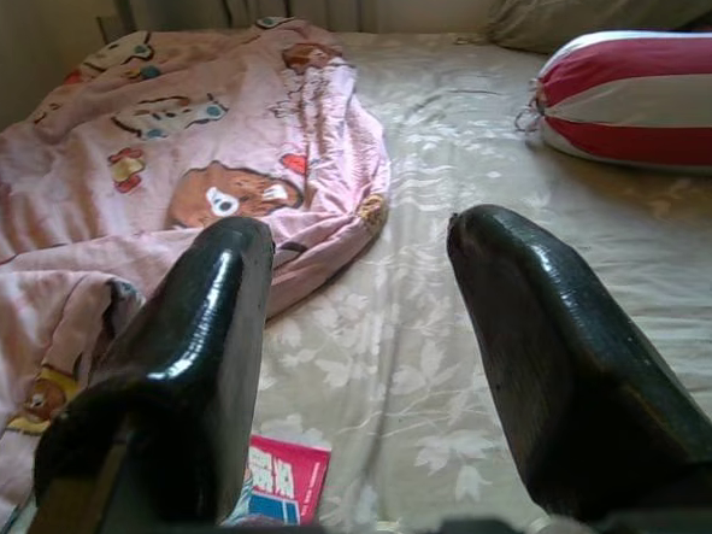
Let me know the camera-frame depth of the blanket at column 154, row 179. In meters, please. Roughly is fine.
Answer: 0.76 meters
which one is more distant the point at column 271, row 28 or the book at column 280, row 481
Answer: the point at column 271, row 28
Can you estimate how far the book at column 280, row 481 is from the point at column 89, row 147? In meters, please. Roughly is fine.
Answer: 0.66 meters
